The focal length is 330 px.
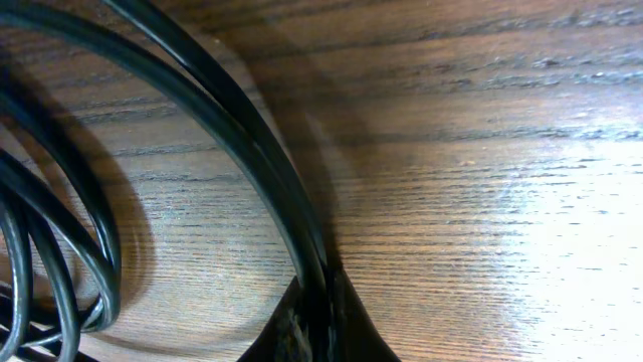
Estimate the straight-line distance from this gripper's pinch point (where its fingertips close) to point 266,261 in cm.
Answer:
2.0

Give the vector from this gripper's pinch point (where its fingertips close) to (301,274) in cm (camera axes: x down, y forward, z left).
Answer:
(-1.0, -0.9, 0.4)

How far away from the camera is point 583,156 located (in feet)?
0.22

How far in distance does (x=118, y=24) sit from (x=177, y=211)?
5.3 cm

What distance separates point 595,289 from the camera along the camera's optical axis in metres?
0.08

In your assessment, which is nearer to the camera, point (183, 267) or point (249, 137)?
point (249, 137)

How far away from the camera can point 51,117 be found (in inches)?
3.73

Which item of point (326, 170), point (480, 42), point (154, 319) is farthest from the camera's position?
point (154, 319)

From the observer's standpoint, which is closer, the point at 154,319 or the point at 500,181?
the point at 500,181

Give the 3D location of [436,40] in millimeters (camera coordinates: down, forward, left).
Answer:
(-27, 63, -23)

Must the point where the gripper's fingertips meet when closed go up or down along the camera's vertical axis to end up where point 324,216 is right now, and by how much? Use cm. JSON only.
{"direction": "up", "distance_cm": 2.5}

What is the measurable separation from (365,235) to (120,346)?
140mm

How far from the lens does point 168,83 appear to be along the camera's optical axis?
75mm

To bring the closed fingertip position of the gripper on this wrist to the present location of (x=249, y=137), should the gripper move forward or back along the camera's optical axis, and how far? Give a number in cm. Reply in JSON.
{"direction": "back", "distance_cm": 1.8}

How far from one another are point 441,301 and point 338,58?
0.07 metres

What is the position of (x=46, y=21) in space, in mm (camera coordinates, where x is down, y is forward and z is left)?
(-38, 78, 65)

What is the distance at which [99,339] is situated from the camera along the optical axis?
0.508ft

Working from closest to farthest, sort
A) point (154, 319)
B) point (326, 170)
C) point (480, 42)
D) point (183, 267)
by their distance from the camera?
point (480, 42) < point (326, 170) < point (183, 267) < point (154, 319)

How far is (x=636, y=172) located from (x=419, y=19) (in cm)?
5.3

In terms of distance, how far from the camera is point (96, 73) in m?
0.08

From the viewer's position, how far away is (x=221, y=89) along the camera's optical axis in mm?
74

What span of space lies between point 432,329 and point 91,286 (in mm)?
132

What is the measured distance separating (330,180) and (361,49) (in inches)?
1.25

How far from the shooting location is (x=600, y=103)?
0.06 meters

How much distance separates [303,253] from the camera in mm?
85

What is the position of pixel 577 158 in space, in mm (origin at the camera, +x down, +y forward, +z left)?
(-4, 66, -53)

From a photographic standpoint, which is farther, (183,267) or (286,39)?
(183,267)
